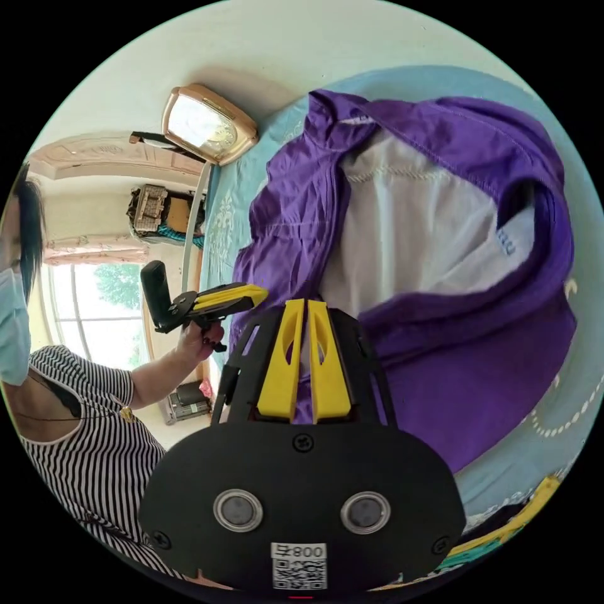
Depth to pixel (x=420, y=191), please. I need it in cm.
13.3
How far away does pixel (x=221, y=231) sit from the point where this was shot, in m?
0.522
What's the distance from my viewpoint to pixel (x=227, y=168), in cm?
50.5
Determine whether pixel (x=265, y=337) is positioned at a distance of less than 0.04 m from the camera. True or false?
False
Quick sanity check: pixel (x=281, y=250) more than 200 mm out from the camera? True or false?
True
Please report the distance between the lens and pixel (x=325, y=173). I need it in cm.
18.3
